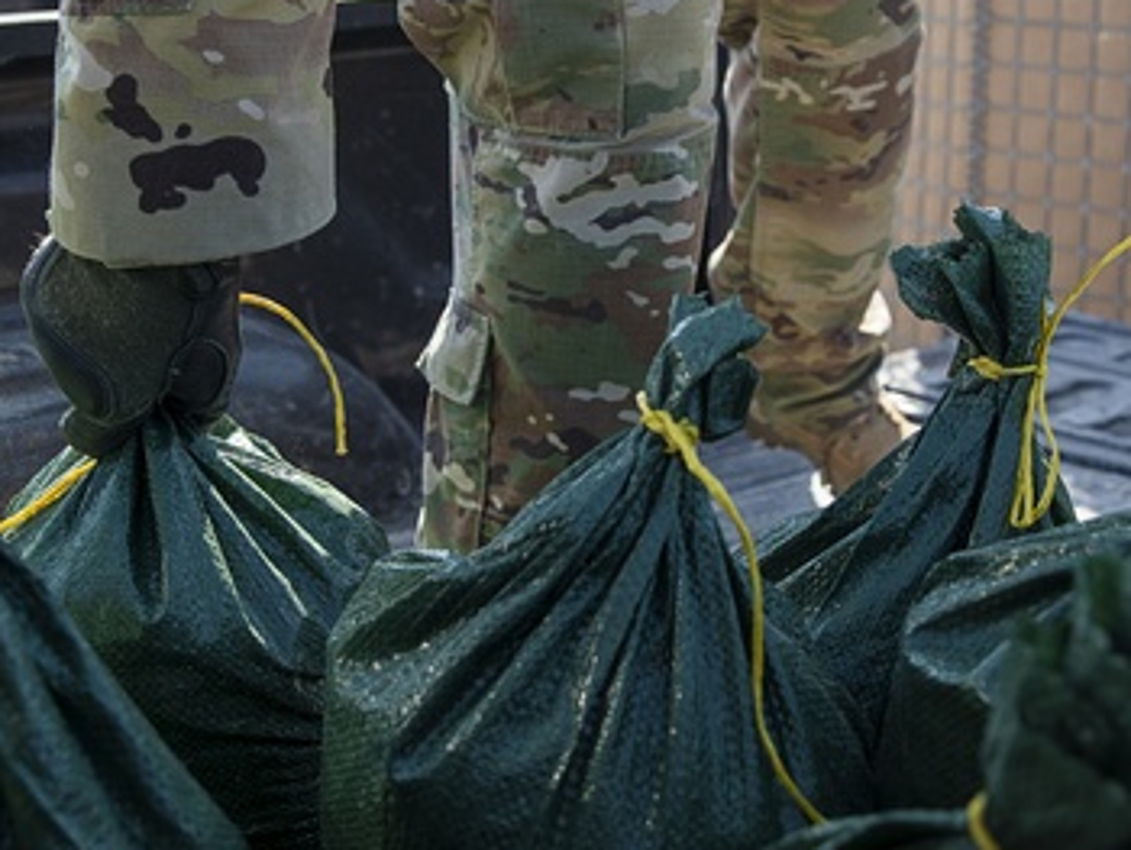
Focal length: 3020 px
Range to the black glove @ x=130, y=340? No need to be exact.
Its depth is about 184 cm.
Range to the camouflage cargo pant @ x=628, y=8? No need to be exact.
Its depth is about 236 cm.
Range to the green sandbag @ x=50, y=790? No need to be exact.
Its depth is about 143 cm.
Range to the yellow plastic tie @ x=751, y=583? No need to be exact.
Its depth is about 161 cm.
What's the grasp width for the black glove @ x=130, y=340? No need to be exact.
About 11 cm across.
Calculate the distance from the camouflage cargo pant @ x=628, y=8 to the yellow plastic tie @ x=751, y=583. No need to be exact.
roughly 85 cm
